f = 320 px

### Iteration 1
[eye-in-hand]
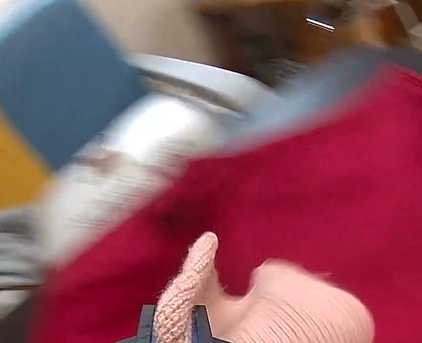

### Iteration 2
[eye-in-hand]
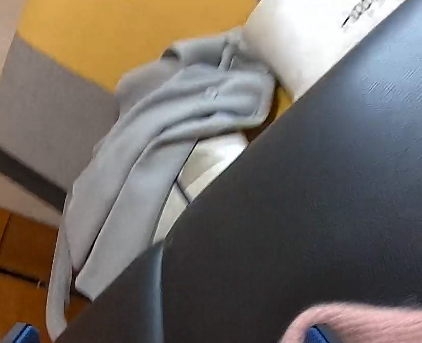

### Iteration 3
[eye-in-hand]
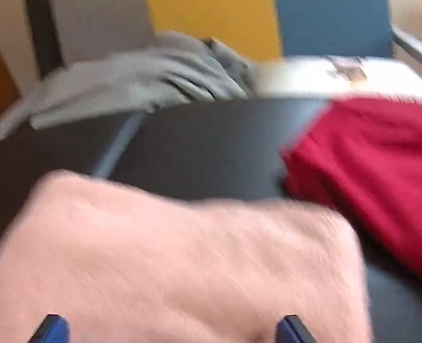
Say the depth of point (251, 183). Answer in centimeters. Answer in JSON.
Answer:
{"answer_cm": 32.5}
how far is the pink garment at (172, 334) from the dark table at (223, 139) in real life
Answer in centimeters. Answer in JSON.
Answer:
{"answer_cm": 28.7}
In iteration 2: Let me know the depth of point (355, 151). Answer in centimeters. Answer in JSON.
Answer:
{"answer_cm": 16.5}
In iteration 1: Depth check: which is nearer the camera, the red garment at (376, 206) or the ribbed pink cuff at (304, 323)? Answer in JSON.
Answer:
{"answer": "ribbed pink cuff"}
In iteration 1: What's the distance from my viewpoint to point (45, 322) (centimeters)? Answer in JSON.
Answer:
{"answer_cm": 28.6}
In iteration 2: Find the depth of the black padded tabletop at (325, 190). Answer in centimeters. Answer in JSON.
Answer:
{"answer_cm": 17.1}
